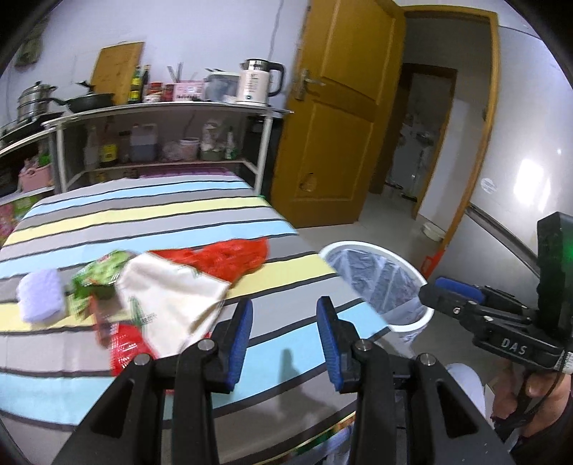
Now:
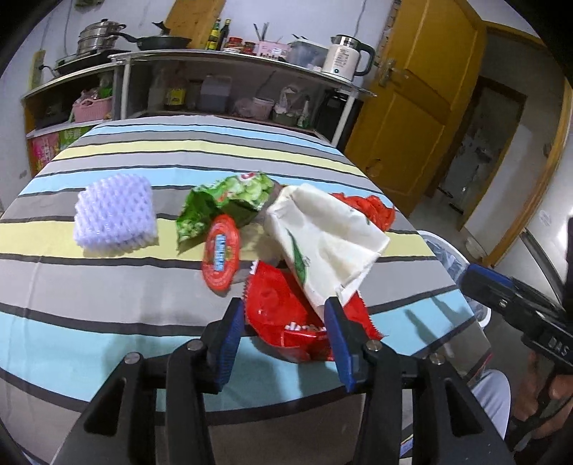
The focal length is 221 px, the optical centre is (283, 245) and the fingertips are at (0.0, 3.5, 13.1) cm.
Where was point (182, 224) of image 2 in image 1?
[76, 300]
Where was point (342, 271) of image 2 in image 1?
[184, 321]
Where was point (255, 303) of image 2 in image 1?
[118, 354]
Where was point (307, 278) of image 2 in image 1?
[145, 334]
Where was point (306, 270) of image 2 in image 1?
[145, 328]
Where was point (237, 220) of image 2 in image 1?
[101, 296]
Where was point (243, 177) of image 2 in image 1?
[100, 260]
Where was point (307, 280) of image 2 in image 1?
[147, 335]
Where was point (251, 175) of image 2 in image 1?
[107, 256]
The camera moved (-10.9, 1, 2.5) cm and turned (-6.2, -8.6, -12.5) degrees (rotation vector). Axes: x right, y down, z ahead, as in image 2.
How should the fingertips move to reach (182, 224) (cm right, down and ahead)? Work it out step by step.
Match in image 1: (76, 300)
Lens distortion: too large to triangulate
Depth: about 13.7 cm
Right of the camera: about -6.8 cm
Down from the camera: about -1.5 cm
From the fingertips = (right, down, depth) - fingertips = (-6.8, -1.5, 13.7) - (0.0, 3.5, 13.1) = (-6.8, -5.0, 0.6) cm
Between the fingers? no
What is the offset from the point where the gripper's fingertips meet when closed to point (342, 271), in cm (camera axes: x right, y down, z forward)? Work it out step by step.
Match in image 1: (184, 321)
Lens distortion: too large to triangulate
Depth: about 14.7 cm
Right of the camera: about 4.1 cm
Down from the camera: about 1.8 cm
From the fingertips = (right, down, depth) - fingertips = (4.1, 1.8, 14.7) - (0.0, 3.5, 13.1) = (4.1, -1.7, 1.6) cm
Between the fingers? no
